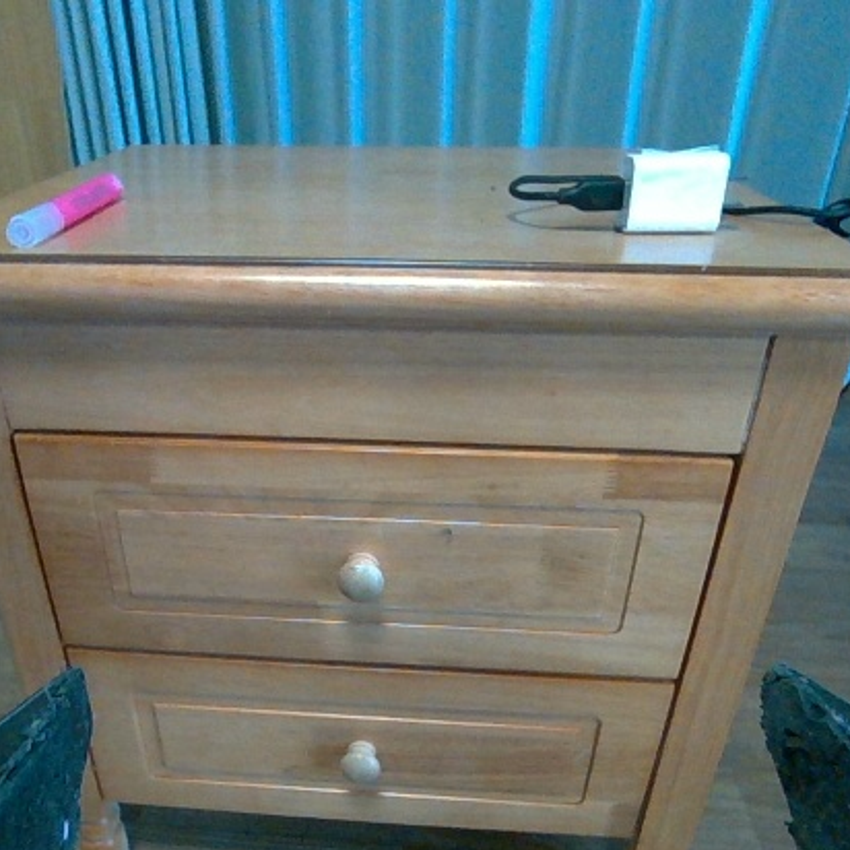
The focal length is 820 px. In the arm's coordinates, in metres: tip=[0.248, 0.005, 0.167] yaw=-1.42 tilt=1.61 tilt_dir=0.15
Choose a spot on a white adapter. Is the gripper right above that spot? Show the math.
White adapter: at (675, 190)
Where the gripper would land: below the image
Offset right in the image ~ 0.154 m
Offset up in the image ~ 0.350 m
Image right, in the arm's axes = (cos(yaw), sin(yaw)) = (cos(-1.42), sin(-1.42)) = (0.150, -0.989)
Image up, in the arm's axes = (-sin(yaw), cos(yaw)) = (0.989, 0.150)
Move = offset right * image right + offset up * image up = 0.154 * (0.150, -0.989) + 0.350 * (0.989, 0.150) = (0.369, -0.100) m
Goal = tip + move = (0.248, 0.005) + (0.369, -0.100) = (0.617, -0.095) m
Distance to move = sqrt(0.369**2 + (-0.100)**2) = 0.382 m
Lined up (within 0.02 m)? 0.382 >= 0.02, so no
